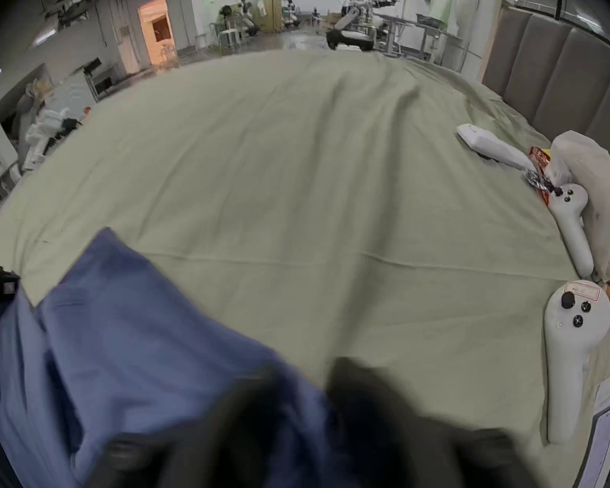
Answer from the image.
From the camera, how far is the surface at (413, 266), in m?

Roughly 0.131 m.

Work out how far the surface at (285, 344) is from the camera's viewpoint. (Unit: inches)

Roughly 4.3 in.

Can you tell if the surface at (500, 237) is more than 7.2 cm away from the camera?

Yes.

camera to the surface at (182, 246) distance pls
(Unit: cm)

Roughly 14.4 cm.

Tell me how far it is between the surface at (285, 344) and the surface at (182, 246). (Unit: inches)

Roughly 3.9 in.

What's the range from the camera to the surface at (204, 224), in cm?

Roughly 15.3 cm.

